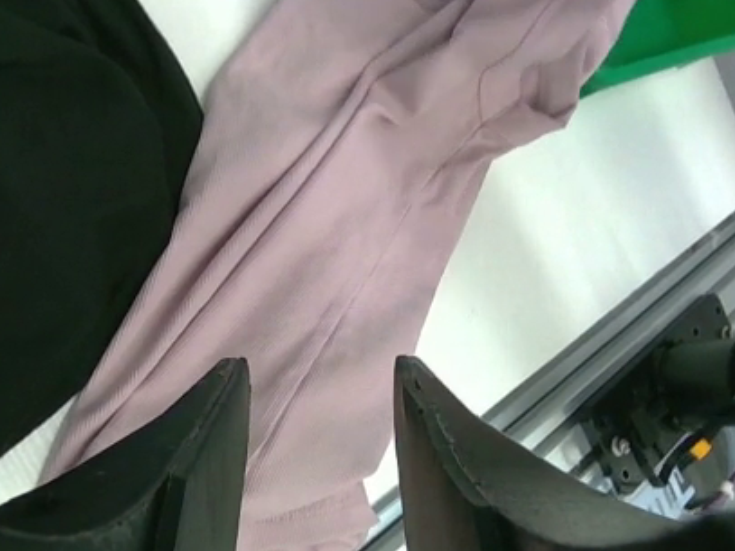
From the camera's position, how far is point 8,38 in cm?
26.7

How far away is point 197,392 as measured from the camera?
0.390ft

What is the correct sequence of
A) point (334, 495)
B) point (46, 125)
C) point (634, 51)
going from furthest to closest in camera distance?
point (634, 51)
point (334, 495)
point (46, 125)

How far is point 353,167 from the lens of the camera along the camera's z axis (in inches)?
15.07

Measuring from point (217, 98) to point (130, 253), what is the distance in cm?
10.4

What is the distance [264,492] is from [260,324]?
7.9cm

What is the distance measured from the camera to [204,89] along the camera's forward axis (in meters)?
0.368

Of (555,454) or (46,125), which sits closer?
(46,125)

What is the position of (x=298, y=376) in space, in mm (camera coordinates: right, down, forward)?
(-33, 48, 331)

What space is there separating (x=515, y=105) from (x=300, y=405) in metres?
0.218

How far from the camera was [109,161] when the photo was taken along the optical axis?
0.922ft

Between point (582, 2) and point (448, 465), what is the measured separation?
0.340 m

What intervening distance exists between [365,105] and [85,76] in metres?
0.153

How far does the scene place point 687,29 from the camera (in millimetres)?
642

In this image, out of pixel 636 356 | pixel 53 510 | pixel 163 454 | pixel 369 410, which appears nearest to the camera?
pixel 53 510

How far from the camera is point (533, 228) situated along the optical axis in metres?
0.500

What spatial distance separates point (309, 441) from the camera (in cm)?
32.5

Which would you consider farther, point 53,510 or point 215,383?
point 215,383

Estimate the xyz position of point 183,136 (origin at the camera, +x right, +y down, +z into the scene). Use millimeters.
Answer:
(-89, -67, 335)

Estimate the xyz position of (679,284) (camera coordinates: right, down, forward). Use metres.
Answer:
(0.255, 0.008, 0.597)

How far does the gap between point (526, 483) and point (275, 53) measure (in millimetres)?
341

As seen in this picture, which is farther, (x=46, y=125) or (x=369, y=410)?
(x=369, y=410)

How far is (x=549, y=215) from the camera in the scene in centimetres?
51.2
